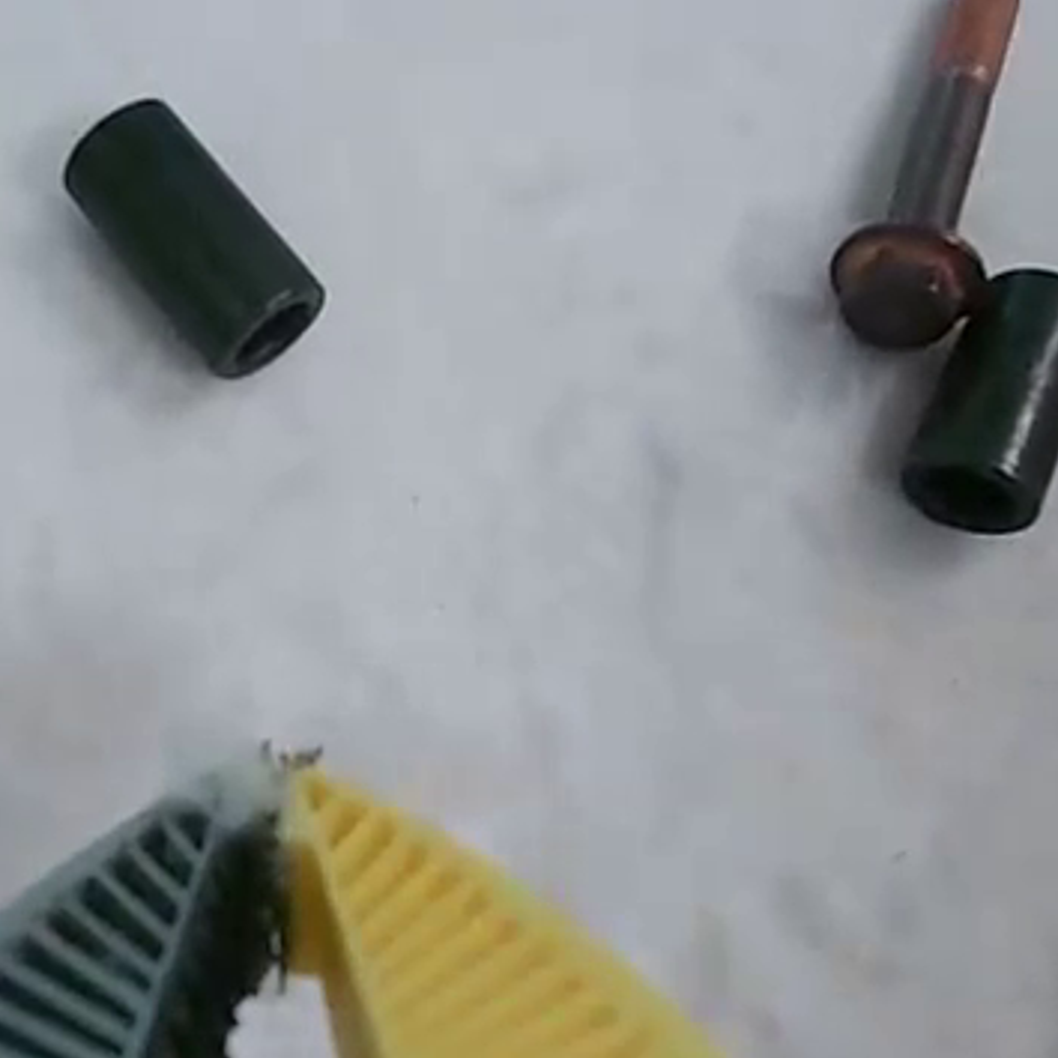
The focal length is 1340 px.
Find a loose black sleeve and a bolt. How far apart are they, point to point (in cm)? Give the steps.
Loose black sleeve: pixel (192, 237), depth ≈ 17.5 cm
Bolt: pixel (945, 135), depth ≈ 20.4 cm
Difference in the image plane ≈ 11.2 cm
Depth difference = 20.4 − 17.5 = 2.9 cm
Total distance = √(difference in the image plane² + depth difference²) = √(11.2² + 2.9²) = 11.6 cm
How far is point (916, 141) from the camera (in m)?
0.206
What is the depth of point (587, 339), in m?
0.196
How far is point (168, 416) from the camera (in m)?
0.182
